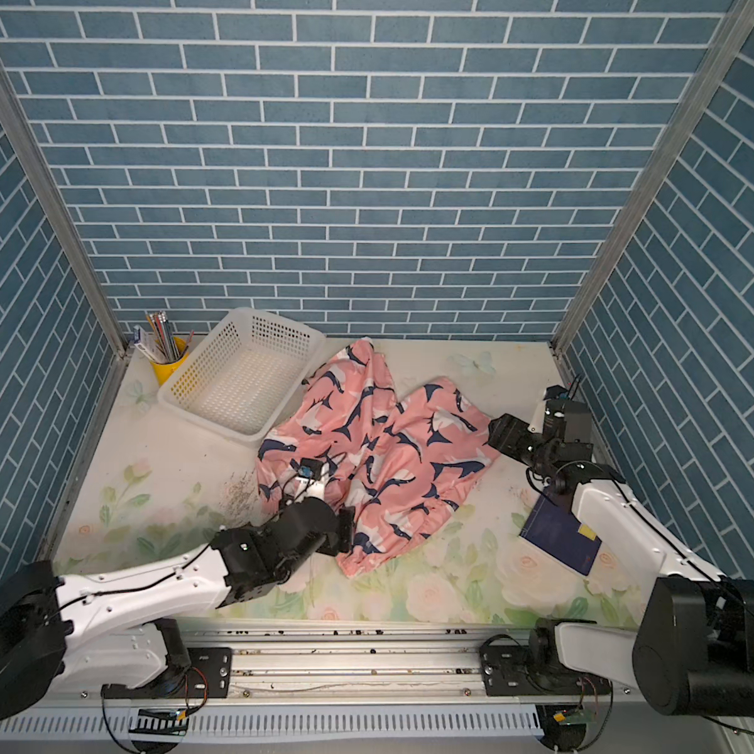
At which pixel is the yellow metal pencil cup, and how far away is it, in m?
(162, 371), 1.054 m
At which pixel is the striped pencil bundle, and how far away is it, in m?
(169, 349), 1.069 m
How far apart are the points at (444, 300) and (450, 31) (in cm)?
56.2
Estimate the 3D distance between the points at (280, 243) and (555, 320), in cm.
75.1
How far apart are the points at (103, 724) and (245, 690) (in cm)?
21.6
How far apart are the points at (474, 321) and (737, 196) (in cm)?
56.5
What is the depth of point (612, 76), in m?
0.798
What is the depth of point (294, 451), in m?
1.009
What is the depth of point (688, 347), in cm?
83.8
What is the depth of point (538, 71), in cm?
77.7
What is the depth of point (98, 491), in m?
0.965
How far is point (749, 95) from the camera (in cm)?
72.9
